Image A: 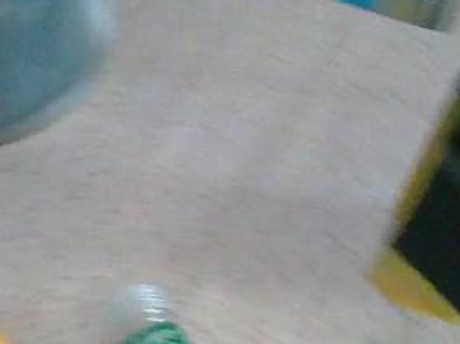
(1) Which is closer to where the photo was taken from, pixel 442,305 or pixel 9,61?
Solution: Pixel 442,305.
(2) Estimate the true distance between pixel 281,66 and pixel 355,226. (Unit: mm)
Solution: 158 millimetres.
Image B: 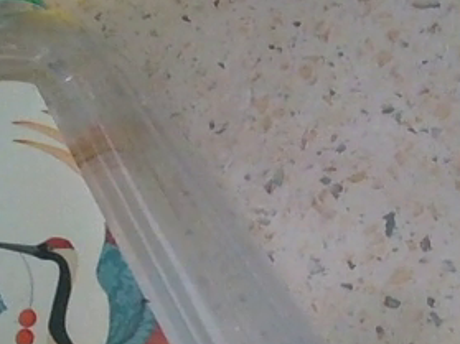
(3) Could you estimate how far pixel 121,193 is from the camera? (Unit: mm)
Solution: 103 millimetres.
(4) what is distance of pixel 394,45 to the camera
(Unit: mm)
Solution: 158 millimetres.
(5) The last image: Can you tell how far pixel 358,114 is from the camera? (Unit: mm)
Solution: 156 millimetres.
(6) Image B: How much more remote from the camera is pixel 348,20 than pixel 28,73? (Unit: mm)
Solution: 51 millimetres.
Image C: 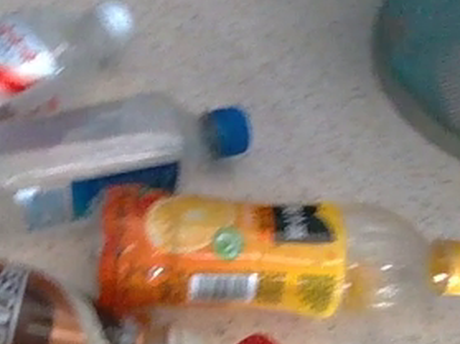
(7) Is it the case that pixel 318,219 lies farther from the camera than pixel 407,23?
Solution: No.
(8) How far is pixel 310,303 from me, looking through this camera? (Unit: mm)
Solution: 325 millimetres.
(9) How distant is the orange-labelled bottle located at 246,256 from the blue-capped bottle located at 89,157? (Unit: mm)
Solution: 101 millimetres.
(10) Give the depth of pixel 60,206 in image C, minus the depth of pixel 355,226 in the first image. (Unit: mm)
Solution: -77 millimetres.
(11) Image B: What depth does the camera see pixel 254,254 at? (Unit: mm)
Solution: 153 millimetres.
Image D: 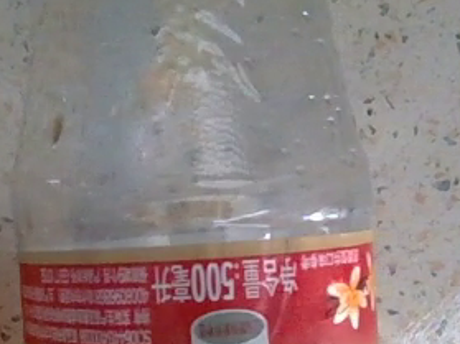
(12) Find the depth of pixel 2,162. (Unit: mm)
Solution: 142 millimetres.
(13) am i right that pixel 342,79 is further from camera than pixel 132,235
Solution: Yes.
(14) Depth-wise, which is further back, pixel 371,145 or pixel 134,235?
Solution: Pixel 371,145.
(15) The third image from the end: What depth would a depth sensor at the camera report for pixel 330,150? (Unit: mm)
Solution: 155 millimetres.
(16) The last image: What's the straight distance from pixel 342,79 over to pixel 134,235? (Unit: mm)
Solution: 78 millimetres.
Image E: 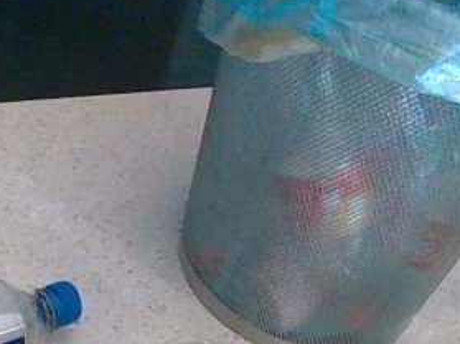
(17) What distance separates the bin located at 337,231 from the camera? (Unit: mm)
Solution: 410 millimetres.
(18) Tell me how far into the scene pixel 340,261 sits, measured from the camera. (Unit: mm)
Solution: 424 millimetres.
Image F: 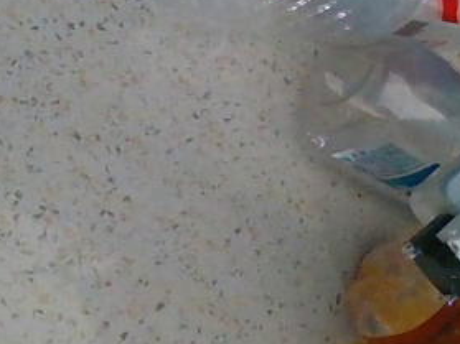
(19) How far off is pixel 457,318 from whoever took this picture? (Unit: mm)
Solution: 256 millimetres.
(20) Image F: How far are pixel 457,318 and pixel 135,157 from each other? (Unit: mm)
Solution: 144 millimetres.
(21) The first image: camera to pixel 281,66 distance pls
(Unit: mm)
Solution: 517 millimetres.
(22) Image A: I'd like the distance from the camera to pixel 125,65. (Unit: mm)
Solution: 516 millimetres.
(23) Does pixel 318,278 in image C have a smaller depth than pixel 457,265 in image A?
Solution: No.
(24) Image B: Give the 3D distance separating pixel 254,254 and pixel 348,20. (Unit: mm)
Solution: 62 millimetres.
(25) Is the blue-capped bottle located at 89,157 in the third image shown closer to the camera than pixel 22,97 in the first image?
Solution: Yes.
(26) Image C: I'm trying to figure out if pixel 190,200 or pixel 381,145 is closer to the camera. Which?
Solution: Pixel 190,200.
